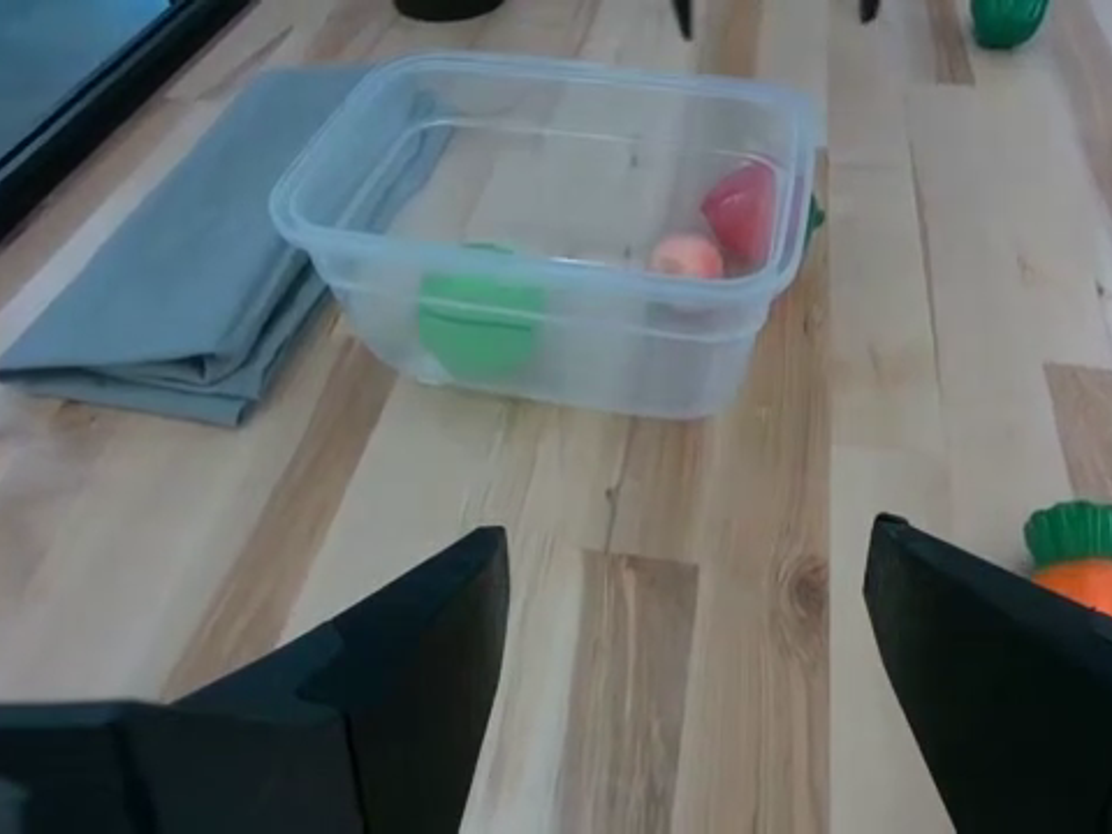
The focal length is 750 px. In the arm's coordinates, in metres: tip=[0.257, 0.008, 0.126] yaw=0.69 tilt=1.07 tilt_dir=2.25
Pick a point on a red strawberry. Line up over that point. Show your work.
Red strawberry: pixel (735, 207)
Where the gripper would land: (641, 811)
Gap right in the picture: about 0.043 m
Gap up in the picture: about 0.219 m
Picture right, in the arm's axes = (cos(yaw), sin(yaw)) = (cos(0.69), sin(0.69)) = (0.771, 0.637)
Picture up, in the arm's axes = (-sin(yaw), cos(yaw)) = (-0.637, 0.771)
Move = gap right * picture right + gap up * picture up = 0.043 * (0.771, 0.637) + 0.219 * (-0.637, 0.771) = (-0.106, 0.196) m
New position = tip + move = (0.257, 0.008) + (-0.106, 0.196) = (0.151, 0.204) m
Length of the move = sqrt((-0.106)^2 + 0.196^2) = 0.223 m
Lined up to begin with (within 0.02 m)? 0.223 >= 0.02, so no
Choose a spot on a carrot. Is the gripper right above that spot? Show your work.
Carrot: pixel (1080, 533)
Where the gripper would land: (641, 811)
Gap right in the picture: about 0.136 m
Gap up in the picture: about 0.069 m
Picture right, in the arm's axes = (cos(yaw), sin(yaw)) = (cos(0.69), sin(0.69)) = (0.771, 0.637)
Picture up, in the arm's axes = (-sin(yaw), cos(yaw)) = (-0.637, 0.771)
Move = gap right * picture right + gap up * picture up = 0.136 * (0.771, 0.637) + 0.069 * (-0.637, 0.771) = (0.061, 0.140) m
New position = tip + move = (0.257, 0.008) + (0.061, 0.140) = (0.318, 0.148) m
Length of the move = sqrt(0.061^2 + 0.140^2) = 0.153 m
Lined up (within 0.02 m)? 0.153 >= 0.02, so no
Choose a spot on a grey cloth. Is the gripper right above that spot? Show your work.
Grey cloth: pixel (165, 334)
Where the gripper would land: (641, 811)
Gap right in the picture: about -0.186 m
Gap up in the picture: about 0.165 m
Picture right, in the arm's axes = (cos(yaw), sin(yaw)) = (cos(0.69), sin(0.69)) = (0.771, 0.637)
Picture up, in the arm's axes = (-sin(yaw), cos(yaw)) = (-0.637, 0.771)
Move = gap right * picture right + gap up * picture up = -0.186 * (0.771, 0.637) + 0.165 * (-0.637, 0.771) = (-0.249, 0.009) m
New position = tip + move = (0.257, 0.008) + (-0.249, 0.009) = (0.008, 0.017) m
Length of the move = sqrt((-0.249)^2 + 0.009^2) = 0.249 m
Lined up (within 0.02 m)? 0.249 >= 0.02, so no
